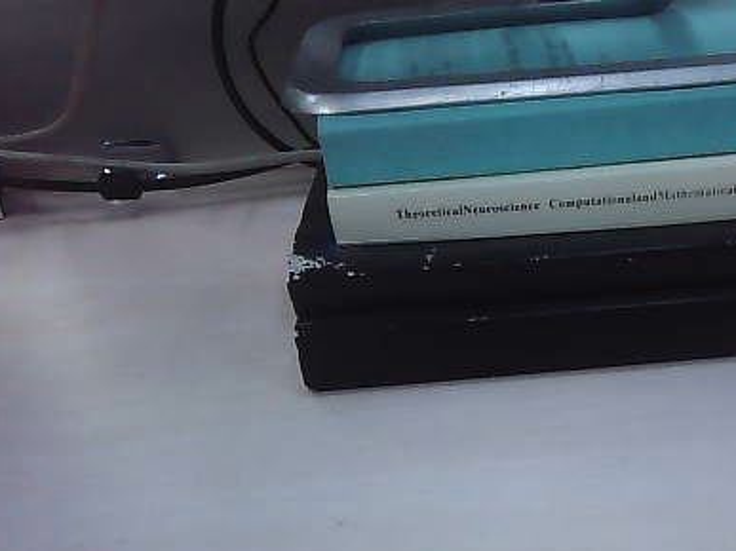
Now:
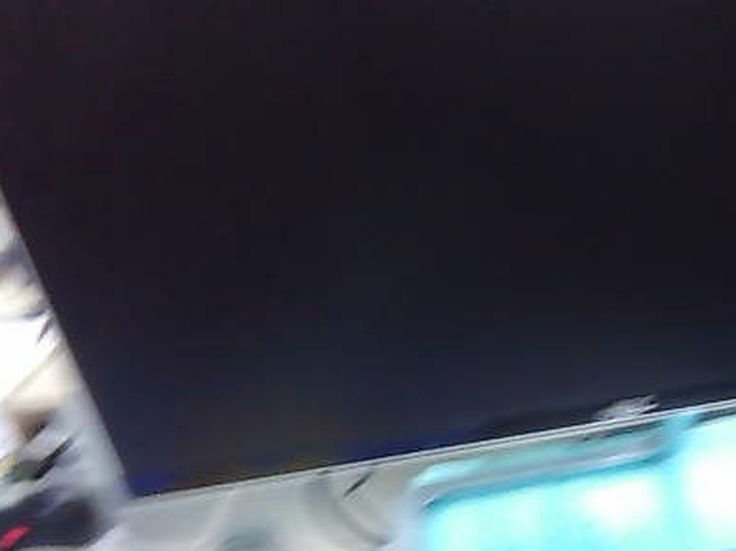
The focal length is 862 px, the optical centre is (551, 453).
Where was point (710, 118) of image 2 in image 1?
out of view
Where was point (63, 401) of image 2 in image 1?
out of view
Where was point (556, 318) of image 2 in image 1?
out of view
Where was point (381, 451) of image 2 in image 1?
out of view
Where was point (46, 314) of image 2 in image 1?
out of view
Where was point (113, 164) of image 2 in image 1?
out of view
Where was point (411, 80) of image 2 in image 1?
out of view
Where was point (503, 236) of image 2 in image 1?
out of view
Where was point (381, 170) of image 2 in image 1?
out of view
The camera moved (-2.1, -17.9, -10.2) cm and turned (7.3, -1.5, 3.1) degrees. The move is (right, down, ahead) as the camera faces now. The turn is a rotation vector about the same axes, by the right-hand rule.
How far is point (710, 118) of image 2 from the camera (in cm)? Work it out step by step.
Same point in image 1: out of view, so can't triangulate
Depth ≈ 38.1 cm
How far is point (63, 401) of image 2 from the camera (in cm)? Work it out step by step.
Same point in image 1: out of view, so can't triangulate
Depth ≈ 66.8 cm
